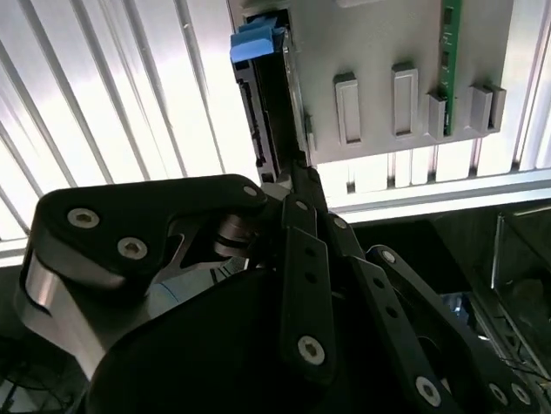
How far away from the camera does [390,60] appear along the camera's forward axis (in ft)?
0.895

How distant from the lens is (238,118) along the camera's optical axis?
12.22 inches

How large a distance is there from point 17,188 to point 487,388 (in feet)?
1.385

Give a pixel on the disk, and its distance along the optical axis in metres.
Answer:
(260, 111), 0.149 metres

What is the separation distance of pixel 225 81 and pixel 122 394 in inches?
10.88

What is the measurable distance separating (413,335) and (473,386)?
0.064 feet

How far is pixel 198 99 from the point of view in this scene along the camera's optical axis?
30.1cm

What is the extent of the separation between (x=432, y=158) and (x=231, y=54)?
0.261m

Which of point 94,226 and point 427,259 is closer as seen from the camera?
point 94,226

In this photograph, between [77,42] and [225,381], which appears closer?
[225,381]

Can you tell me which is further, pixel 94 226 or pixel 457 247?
pixel 457 247

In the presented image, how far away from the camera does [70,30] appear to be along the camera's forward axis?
27.3cm

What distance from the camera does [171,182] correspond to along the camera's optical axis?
9.8 centimetres

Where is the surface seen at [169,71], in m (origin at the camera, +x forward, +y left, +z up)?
(0.289, 0.090, 0.114)

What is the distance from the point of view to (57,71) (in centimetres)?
29.1

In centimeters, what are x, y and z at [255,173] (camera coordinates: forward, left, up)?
(34.0, 2.0, 3.3)

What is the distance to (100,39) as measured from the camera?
0.276m

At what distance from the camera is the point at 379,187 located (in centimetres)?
34.5
